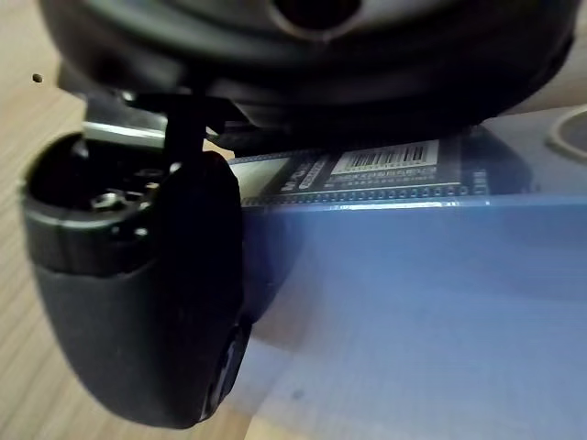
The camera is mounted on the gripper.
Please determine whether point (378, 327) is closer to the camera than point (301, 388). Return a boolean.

True

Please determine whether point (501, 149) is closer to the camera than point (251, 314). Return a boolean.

True

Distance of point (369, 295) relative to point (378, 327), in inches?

Somewhere around 0.5 inches.

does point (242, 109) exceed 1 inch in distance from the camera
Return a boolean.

True

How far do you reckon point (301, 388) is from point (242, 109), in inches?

~3.9 inches

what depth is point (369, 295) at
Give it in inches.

Roughly 2.7 inches.

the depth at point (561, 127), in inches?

About 2.7 inches.

